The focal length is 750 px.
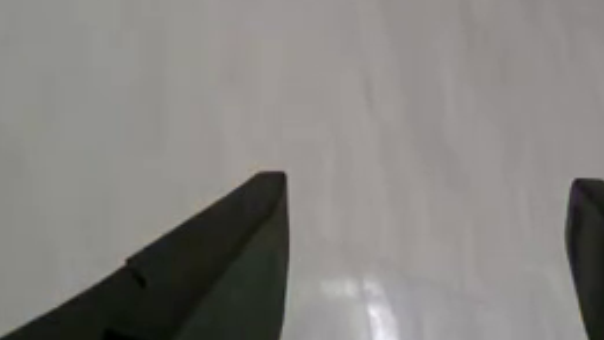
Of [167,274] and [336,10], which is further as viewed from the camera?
[336,10]

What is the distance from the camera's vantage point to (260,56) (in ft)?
0.74

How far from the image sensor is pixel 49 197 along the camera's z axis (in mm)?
199

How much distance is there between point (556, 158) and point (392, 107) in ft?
0.17

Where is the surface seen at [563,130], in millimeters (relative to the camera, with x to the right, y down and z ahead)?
(82, -12, 232)

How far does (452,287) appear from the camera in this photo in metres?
0.20

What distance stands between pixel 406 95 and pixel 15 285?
11.8 centimetres

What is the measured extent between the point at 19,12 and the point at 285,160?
0.09m

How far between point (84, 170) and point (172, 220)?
0.03m

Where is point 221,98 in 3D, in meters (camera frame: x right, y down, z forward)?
(-0.023, -0.021, 0.219)

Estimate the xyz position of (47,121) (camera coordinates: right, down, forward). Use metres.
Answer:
(-0.068, -0.013, 0.207)

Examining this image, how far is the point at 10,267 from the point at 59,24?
0.236 ft

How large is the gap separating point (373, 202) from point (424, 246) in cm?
1.8

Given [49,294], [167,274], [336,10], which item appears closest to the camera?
[167,274]

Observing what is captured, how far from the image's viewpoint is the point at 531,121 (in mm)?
232

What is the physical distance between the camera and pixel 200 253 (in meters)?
0.08

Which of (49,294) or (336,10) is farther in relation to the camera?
(336,10)

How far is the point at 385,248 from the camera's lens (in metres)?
0.21

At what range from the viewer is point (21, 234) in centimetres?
19.3

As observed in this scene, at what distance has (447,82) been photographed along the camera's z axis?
233mm

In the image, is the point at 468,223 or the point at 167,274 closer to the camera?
the point at 167,274

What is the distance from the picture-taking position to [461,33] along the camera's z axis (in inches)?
9.54

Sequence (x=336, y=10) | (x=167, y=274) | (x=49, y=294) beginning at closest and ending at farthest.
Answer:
(x=167, y=274)
(x=49, y=294)
(x=336, y=10)
